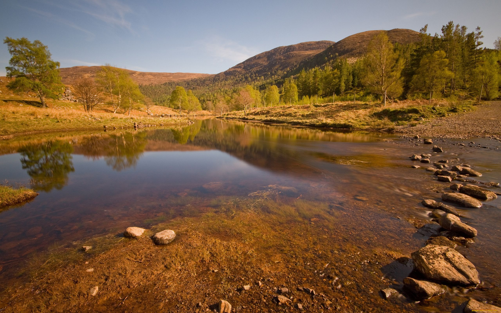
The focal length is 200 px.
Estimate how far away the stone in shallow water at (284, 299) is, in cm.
339.6
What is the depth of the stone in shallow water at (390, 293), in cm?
353.9
